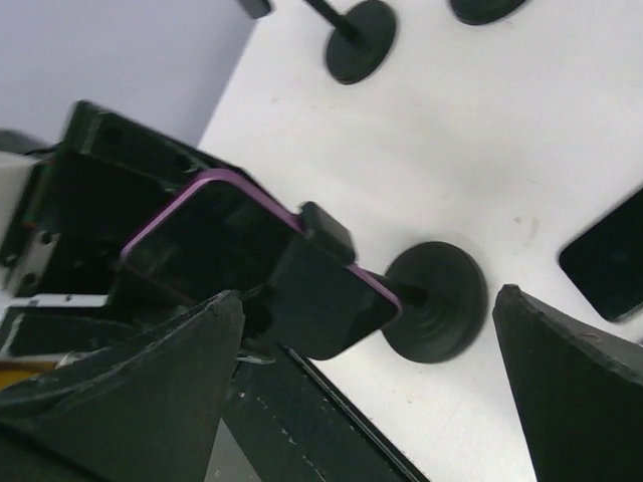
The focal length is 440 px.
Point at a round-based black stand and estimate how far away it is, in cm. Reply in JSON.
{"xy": [434, 278], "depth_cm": 40.0}
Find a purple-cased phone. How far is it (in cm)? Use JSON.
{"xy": [227, 176], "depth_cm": 18.6}
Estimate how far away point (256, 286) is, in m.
0.23
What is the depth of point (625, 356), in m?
0.09
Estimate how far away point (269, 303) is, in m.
0.24
